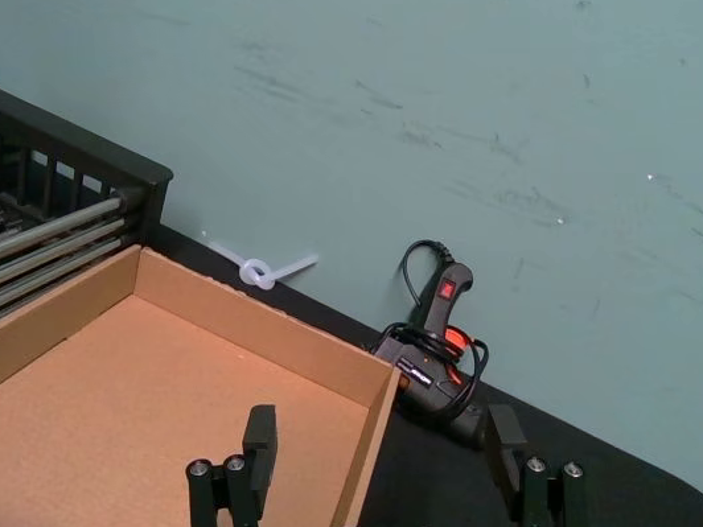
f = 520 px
Out of the point at column 612, row 68 and the point at column 271, row 62, closest to the camera is the point at column 612, row 68.
The z-distance from the camera to the point at column 526, row 336 is 40.4 centimetres.
The camera sees the point at column 496, row 197 at a depth of 37.4 centimetres.
The camera depth at the point at column 139, row 222 is 35.6 centimetres.
The z-distance from the camera to the point at column 188, row 33 is 40.7 centimetres.
